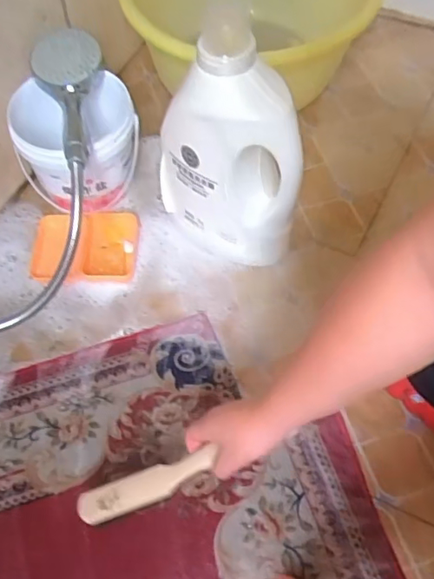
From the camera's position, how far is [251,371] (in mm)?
677

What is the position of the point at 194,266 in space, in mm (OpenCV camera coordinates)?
(-31, -31, 757)

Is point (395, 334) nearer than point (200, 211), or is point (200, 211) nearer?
point (395, 334)

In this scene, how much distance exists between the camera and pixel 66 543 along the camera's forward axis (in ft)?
1.855

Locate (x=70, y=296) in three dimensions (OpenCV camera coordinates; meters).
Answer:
(-0.200, 0.010, 0.735)

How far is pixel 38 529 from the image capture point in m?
0.575

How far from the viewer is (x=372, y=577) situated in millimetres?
557

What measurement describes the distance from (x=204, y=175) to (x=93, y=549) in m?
0.442

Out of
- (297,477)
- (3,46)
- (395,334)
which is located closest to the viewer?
(395,334)

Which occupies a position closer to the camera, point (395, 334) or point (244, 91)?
point (395, 334)

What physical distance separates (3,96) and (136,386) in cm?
41.1

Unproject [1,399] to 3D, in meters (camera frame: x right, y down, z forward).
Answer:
(-0.269, 0.137, 0.656)

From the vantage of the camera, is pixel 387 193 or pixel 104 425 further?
pixel 387 193

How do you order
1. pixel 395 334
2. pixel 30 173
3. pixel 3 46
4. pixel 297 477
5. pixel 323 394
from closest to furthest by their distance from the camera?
pixel 395 334, pixel 323 394, pixel 297 477, pixel 3 46, pixel 30 173

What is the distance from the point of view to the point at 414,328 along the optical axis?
350 mm

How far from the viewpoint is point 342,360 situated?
0.382 m

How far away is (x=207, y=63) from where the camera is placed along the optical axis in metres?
0.562

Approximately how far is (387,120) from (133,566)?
740 millimetres

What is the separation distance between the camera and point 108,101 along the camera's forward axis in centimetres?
73.2

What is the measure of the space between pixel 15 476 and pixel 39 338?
0.586ft

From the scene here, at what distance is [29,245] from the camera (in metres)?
0.774

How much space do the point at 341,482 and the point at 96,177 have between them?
485 mm

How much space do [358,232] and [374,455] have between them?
312 mm
